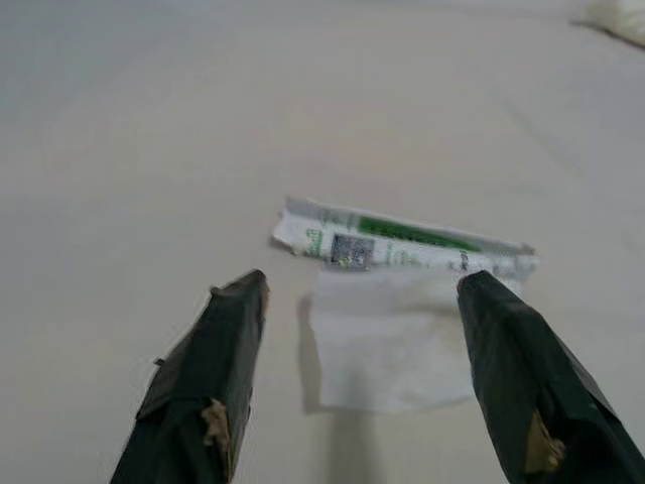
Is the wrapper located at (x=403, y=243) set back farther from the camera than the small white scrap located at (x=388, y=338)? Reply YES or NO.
YES
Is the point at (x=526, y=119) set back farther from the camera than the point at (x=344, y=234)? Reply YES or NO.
YES
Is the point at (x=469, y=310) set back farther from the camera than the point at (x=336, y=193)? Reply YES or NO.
NO
